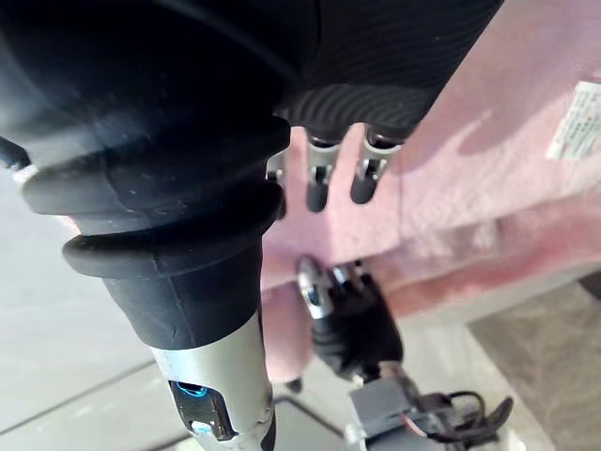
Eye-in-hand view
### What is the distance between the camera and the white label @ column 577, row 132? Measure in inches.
7.6

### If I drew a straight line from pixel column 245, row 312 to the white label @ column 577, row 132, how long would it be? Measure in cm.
25.7

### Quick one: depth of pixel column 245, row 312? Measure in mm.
89

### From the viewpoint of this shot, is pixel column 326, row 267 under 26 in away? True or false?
true

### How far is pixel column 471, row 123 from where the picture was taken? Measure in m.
0.190

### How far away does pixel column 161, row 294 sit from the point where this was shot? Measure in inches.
2.8

